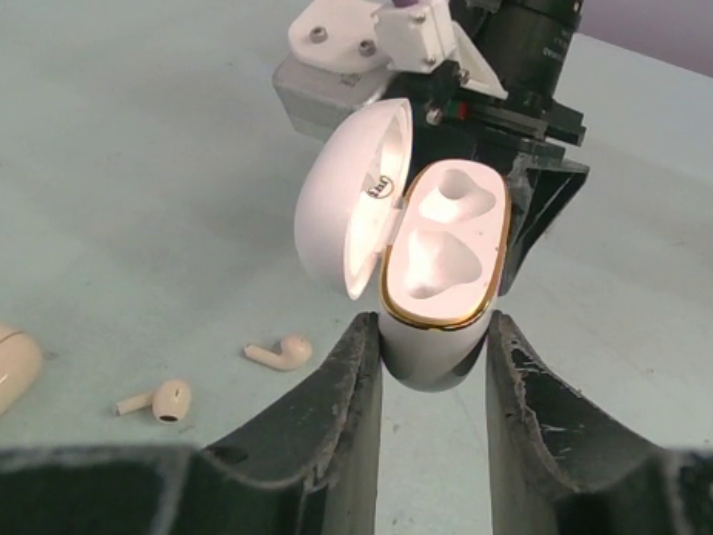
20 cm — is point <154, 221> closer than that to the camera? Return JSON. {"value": false}
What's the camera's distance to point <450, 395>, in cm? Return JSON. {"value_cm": 31.6}
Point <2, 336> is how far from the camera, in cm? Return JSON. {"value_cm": 30.5}
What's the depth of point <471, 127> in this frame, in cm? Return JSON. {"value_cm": 25.1}
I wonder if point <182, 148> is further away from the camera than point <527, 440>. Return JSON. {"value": true}
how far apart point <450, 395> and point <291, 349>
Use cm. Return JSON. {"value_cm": 7.8}
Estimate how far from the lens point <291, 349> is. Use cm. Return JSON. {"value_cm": 32.0}
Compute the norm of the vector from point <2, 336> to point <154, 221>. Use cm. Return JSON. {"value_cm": 11.5}
